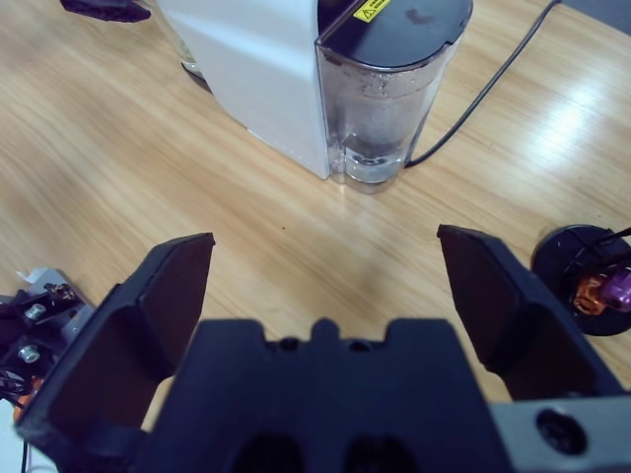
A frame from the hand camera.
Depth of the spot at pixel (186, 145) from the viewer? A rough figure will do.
Roughly 371 millimetres.
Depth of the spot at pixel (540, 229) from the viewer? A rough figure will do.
Roughly 305 millimetres.
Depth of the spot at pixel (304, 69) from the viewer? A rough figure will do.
Roughly 203 millimetres.
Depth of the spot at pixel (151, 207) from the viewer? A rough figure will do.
Roughly 349 millimetres.
